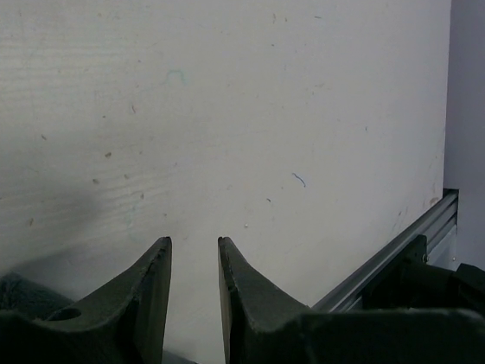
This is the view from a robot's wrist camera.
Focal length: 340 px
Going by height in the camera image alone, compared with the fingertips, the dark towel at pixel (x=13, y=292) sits lower.
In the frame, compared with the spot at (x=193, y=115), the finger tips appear lower.
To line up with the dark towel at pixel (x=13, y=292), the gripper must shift left.
